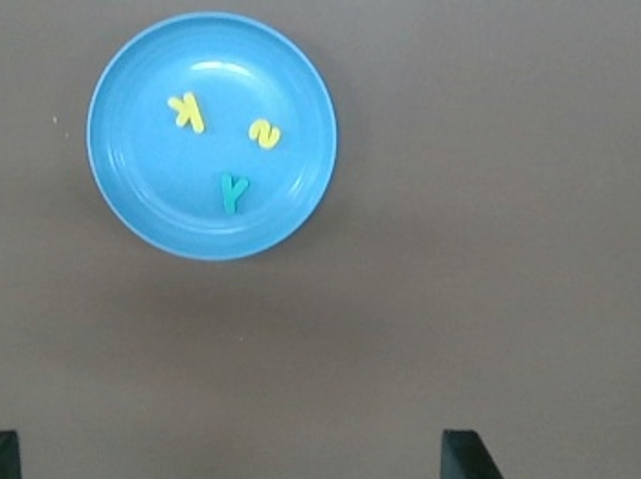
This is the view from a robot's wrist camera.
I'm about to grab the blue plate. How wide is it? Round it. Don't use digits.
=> twenty centimetres
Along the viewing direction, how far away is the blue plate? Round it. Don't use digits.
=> fifty-eight centimetres
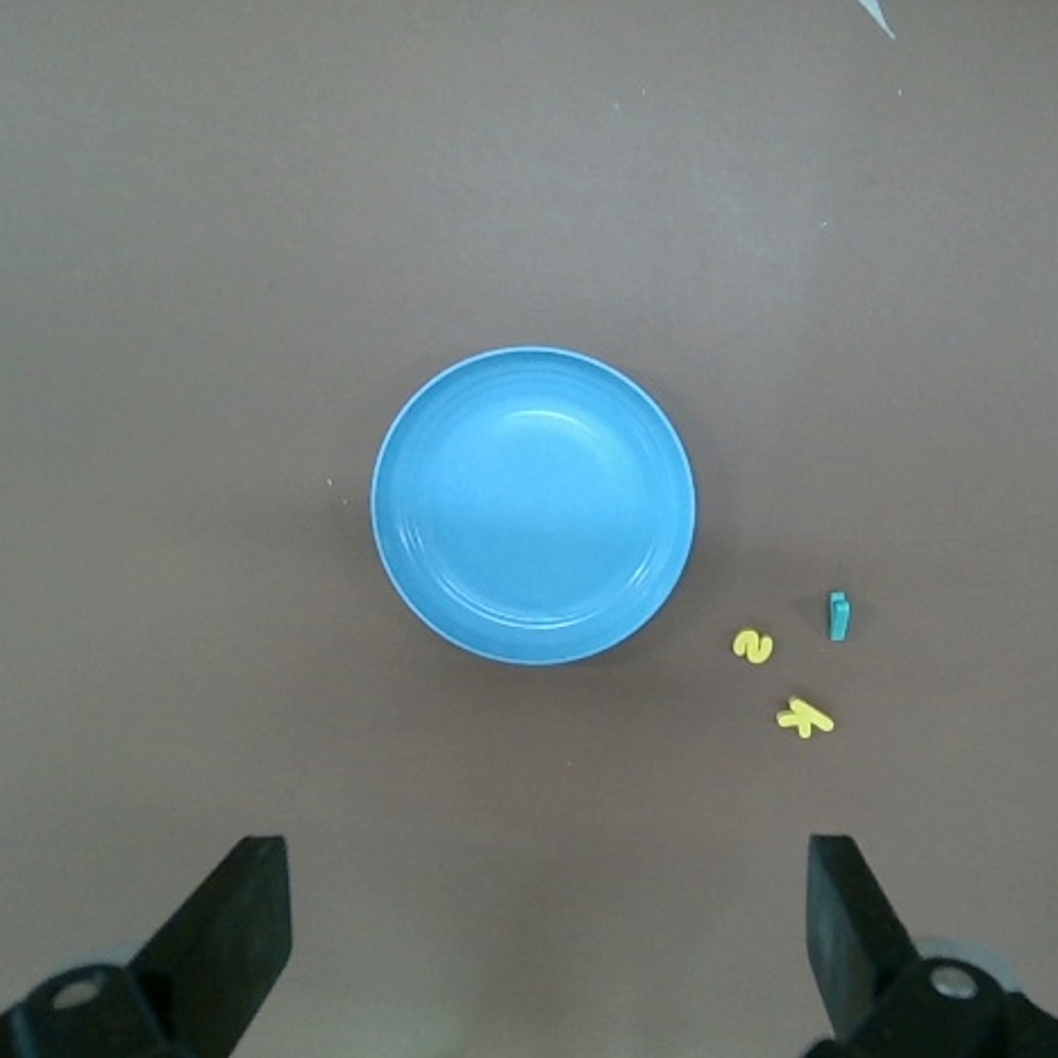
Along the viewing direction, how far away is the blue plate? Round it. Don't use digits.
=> fifty-six centimetres
